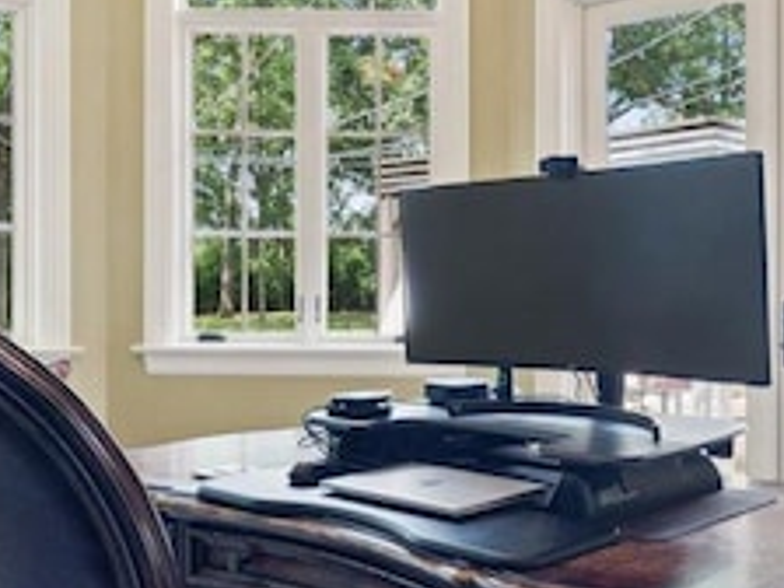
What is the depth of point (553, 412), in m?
1.946
